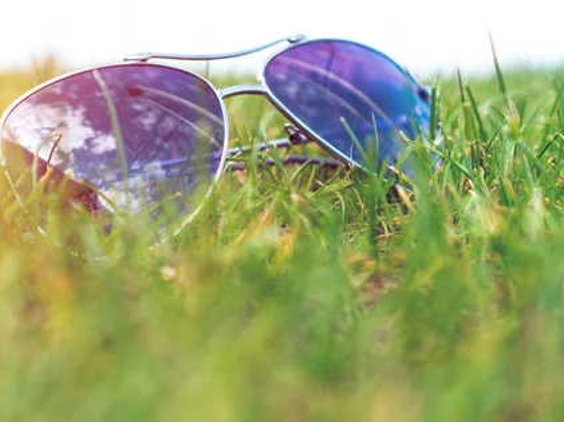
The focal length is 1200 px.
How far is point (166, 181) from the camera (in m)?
0.310
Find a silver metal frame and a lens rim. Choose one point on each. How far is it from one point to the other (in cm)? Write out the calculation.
Silver metal frame: at (221, 99), depth ≈ 33.2 cm
Lens rim: at (122, 67), depth ≈ 33.1 cm
Gap across the image ≈ 2.9 cm
Depth gap = 33.2 - 33.1 = 0.1 cm
Straight-line distance = √(gap across the image² + depth gap²) = √(2.9² + 0.1²) = 2.9 cm
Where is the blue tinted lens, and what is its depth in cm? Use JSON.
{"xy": [350, 97], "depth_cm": 37.4}
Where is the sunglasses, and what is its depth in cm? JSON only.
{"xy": [189, 127], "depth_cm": 32.4}
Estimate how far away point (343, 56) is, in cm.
38.5
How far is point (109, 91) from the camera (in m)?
0.327
